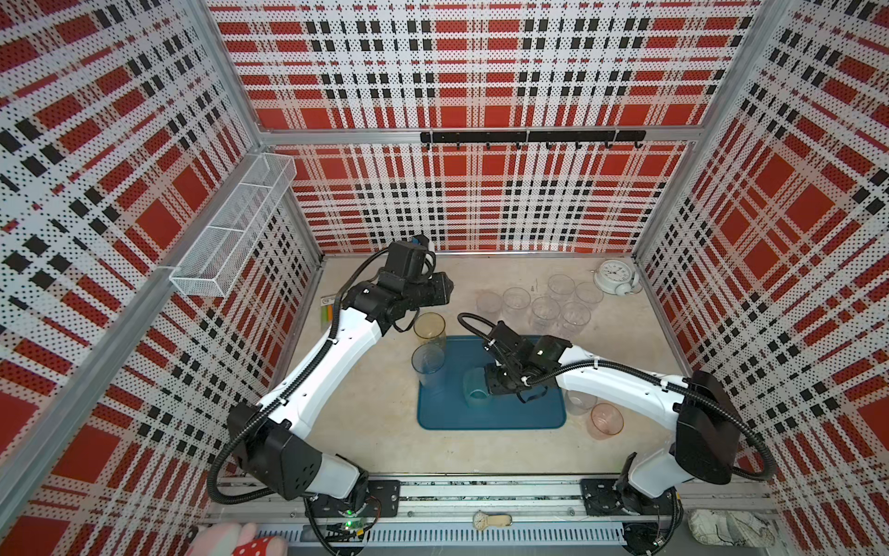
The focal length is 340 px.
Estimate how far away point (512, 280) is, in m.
1.158
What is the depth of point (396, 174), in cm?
102.7
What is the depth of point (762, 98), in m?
0.754
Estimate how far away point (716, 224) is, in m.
0.897
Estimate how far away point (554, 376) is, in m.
0.555
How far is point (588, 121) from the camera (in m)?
0.904
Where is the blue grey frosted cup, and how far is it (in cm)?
(436, 377), 88.9 cm
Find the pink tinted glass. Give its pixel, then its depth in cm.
(604, 421), 85.5 cm
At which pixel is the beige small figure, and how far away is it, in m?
(481, 520), 0.708 m
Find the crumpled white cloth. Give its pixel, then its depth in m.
(713, 528), 0.682 m
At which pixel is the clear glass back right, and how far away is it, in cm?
(587, 292), 113.0 cm
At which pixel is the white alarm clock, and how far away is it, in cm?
(615, 276), 110.8 cm
